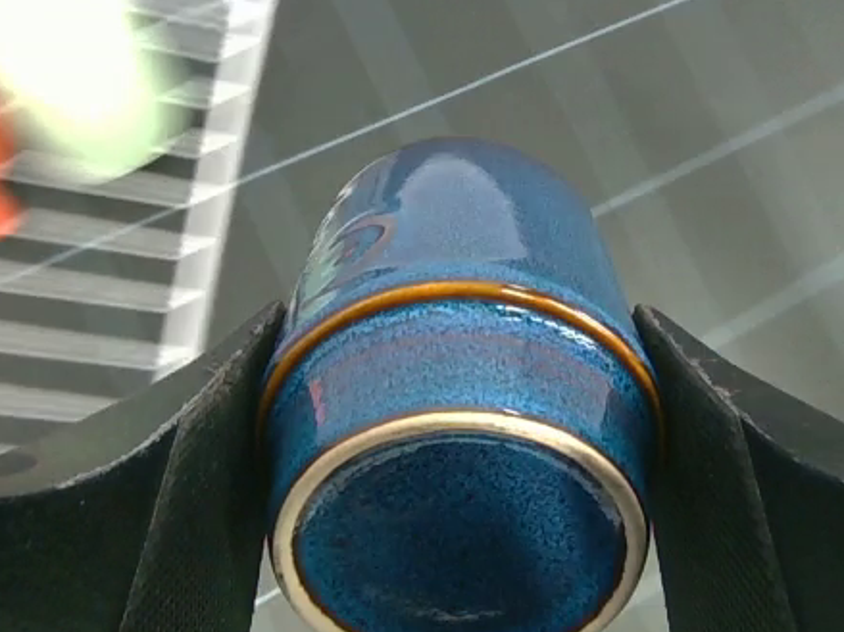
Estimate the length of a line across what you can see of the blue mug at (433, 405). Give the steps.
Real size ≈ 5.8 cm
Edges: (265, 387), (657, 429)
Size in pixels = √((657 - 265)² + (429 - 387)²) = 394 px
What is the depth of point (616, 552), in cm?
10.1
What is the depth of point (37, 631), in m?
0.061
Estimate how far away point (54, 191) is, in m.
0.418
